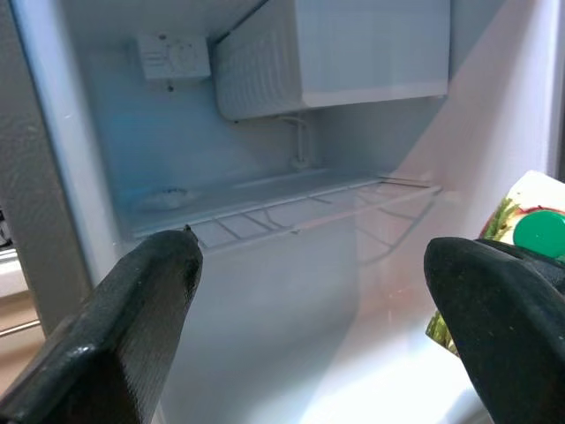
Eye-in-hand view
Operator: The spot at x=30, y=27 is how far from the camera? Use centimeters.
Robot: 13.9 centimeters
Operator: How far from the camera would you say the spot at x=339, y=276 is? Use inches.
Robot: 19.1 inches
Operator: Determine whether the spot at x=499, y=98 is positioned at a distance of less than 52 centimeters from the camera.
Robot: Yes
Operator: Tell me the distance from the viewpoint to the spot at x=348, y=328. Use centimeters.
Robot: 47.5 centimeters
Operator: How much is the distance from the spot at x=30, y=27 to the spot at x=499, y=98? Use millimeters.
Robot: 366 millimeters
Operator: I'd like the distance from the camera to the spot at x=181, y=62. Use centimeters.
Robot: 42.7 centimeters
